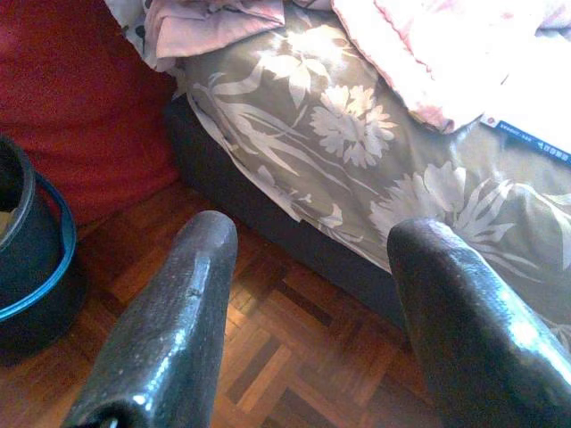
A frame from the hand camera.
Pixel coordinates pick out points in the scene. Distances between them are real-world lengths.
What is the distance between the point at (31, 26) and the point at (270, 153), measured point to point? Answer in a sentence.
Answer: It comes to 0.367m.
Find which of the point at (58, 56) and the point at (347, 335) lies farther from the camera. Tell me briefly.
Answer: Farther: the point at (347, 335)
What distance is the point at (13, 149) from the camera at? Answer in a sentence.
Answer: It's 0.477m away.
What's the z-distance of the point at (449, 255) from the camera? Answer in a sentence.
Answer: Its depth is about 0.078m.
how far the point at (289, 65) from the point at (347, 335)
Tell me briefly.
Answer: Best guess: 0.483m.
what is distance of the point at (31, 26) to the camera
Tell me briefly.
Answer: Roughly 0.480m.
